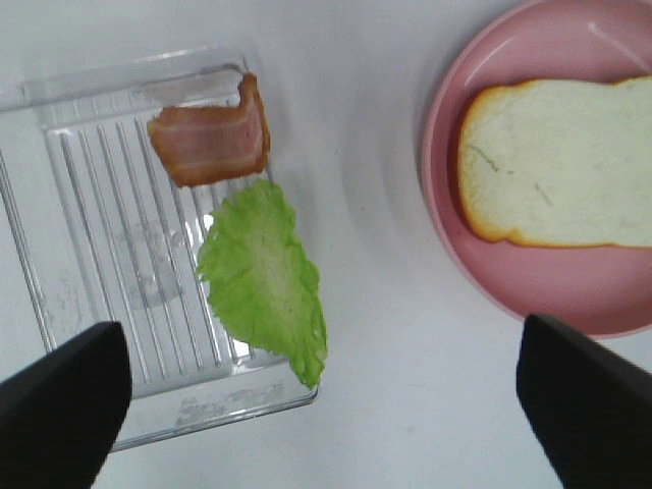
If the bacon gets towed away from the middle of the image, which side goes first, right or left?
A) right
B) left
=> B)
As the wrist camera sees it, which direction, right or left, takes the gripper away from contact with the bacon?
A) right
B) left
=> A)
